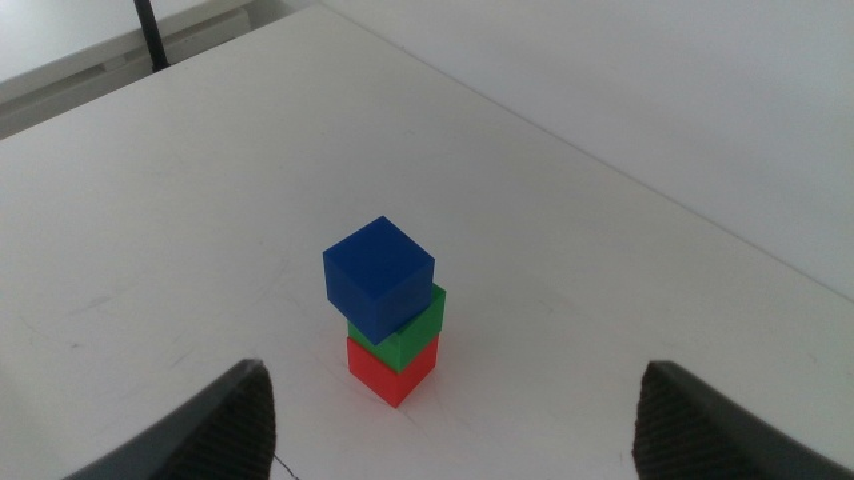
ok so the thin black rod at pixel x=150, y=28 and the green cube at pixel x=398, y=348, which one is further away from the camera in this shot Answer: The thin black rod.
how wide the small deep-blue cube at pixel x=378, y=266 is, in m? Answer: 0.070 m.
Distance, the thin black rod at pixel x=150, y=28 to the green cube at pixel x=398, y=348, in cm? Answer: 56.3 cm.
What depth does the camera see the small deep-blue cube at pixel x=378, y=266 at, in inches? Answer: 15.2 in.
